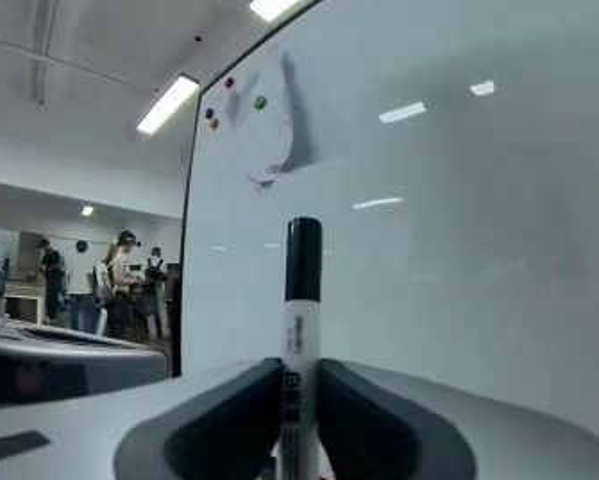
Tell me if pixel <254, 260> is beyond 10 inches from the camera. Yes
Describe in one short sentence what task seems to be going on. A gripper is holding a marker upright in front of a whiteboard, perhaps to write on it.
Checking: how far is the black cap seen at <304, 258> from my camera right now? 4.7 inches
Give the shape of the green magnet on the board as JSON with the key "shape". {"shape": "round"}
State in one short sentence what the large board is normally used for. It is normally used for writing or drawing things that can be wiped off later.
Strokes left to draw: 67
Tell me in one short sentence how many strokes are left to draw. There are 67 strokes left to draw.
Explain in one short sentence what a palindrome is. A palindrome is a word or phrase that reads the same forwards and backwards.
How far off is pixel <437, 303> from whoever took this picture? 10.5 inches
